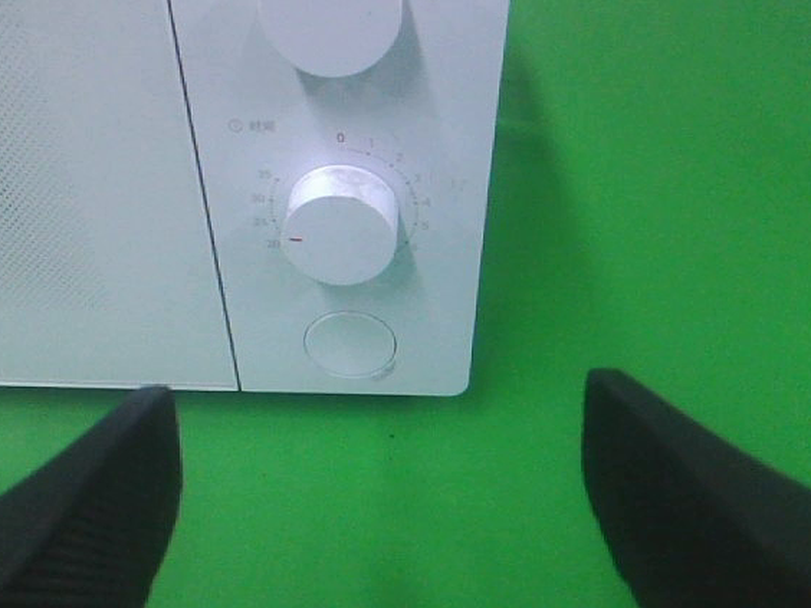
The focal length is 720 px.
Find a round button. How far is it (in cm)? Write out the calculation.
Pixel: (350, 344)
Opposite edges: (305, 345), (396, 345)
Size in the image = 396 - 305 = 91 px
True size ≈ 3.5 cm
Depth = focal length × true size / size in the image = 720 × 3.5 / 91 = 27.7 cm
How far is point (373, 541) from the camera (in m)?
0.259
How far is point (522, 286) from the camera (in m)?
0.374
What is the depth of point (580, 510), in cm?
27.3
